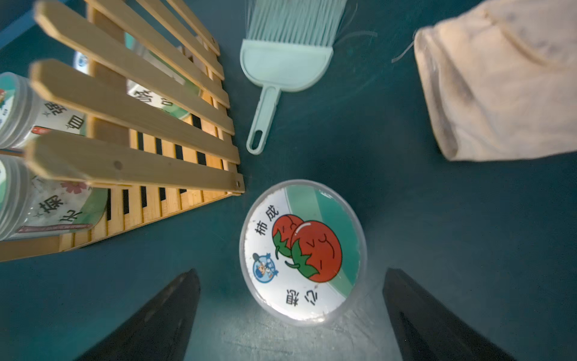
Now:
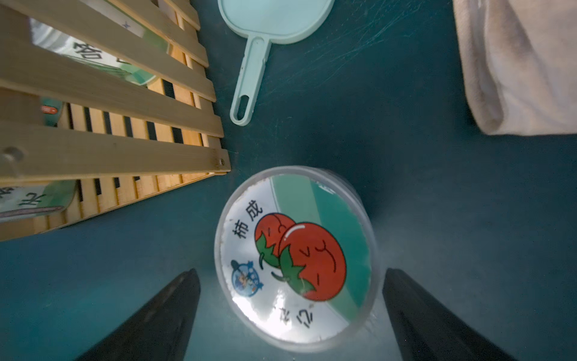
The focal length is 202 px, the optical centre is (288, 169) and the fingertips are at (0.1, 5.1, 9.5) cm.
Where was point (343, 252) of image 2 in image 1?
[339, 242]
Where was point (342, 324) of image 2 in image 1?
[340, 299]
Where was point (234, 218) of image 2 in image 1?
[256, 219]
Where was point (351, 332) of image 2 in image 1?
[347, 306]
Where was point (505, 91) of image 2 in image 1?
[458, 127]
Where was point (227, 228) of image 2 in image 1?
[250, 228]
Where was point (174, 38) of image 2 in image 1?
[205, 85]
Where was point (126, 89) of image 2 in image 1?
[174, 123]
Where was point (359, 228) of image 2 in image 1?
[350, 223]
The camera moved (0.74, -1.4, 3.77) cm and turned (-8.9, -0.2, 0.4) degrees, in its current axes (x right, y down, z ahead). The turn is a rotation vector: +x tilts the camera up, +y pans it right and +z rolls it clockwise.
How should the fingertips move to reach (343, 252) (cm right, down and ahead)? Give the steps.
Match in image 1: (339, 242)
Lens distortion: small
Corrected for the turn = (339, 242) rotated by (8.9, 0.2, -0.4) degrees = (338, 208)
Shift in y = 208 − 252 = -44 px
Pixels from centre = 208 − 169 = 39 px
Depth = (focal length × move down − pixels from centre × move ahead) / shift = (202 × (-1.4) − 39 × 3.77) / (-44) = (-282.8 − 147.03) / (-44) = -429.83 / (-44) = 9.8 cm
Right of the camera ≈ 2.6 cm
Down from the camera ≈ 3.7 cm
Offset = (right, down, depth) − fingertips = (2.6, 3.7, 9.8) − (0.1, 5.1, 9.5) = (2.5, -1.4, 0.3) cm
Between the fingers? maybe
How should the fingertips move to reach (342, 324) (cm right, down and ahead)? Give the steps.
Match in image 1: (340, 299)
Lens distortion: small
Corrected for the turn = (340, 299) rotated by (8.9, 0.2, -0.4) degrees = (337, 258)
Shift in y = 258 − 324 = -66 px
Pixels from centre = 258 − 169 = 89 px
Depth = (focal length × move down − pixels from centre × move ahead) / shift = (202 × (-1.4) − 89 × 3.77) / (-66) = (-282.8 − 335.53) / (-66) = -618.33 / (-66) = 9.4 cm
Right of the camera ≈ 2.5 cm
Down from the camera ≈ 6.7 cm
Offset = (right, down, depth) − fingertips = (2.5, 6.7, 9.4) − (0.1, 5.1, 9.5) = (2.4, 1.6, -0.1) cm
Between the fingers? maybe
